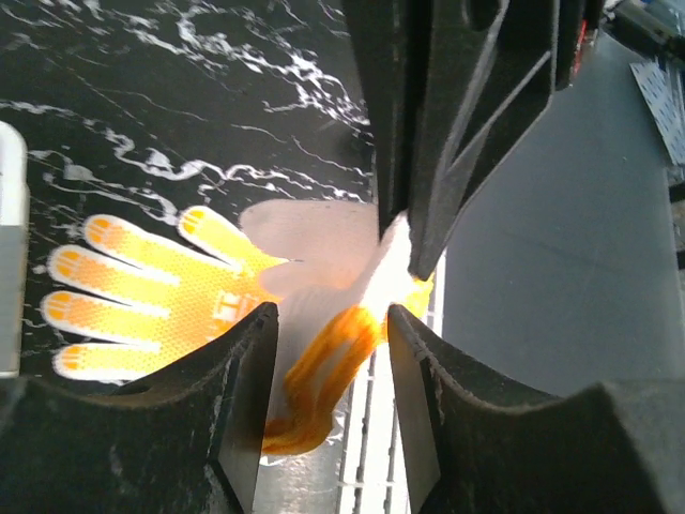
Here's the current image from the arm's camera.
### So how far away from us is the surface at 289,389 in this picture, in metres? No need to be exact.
0.13 m

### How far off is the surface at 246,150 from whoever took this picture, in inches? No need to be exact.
15 in

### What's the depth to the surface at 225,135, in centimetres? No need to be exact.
38 cm

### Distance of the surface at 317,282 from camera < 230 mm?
Yes

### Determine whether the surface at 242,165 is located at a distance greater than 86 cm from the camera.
No

